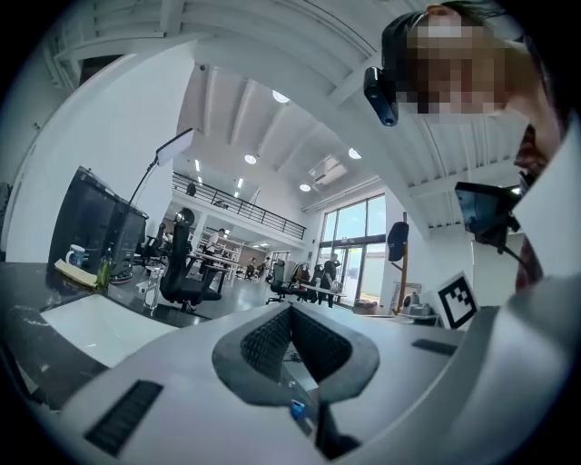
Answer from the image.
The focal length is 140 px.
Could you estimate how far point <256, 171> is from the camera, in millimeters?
6942 millimeters
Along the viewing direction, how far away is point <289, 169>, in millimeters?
6778 millimeters
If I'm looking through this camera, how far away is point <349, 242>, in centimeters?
531.2 centimeters
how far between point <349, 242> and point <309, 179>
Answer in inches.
154.6 inches
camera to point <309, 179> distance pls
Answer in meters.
7.010 meters
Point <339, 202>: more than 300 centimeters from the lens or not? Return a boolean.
True
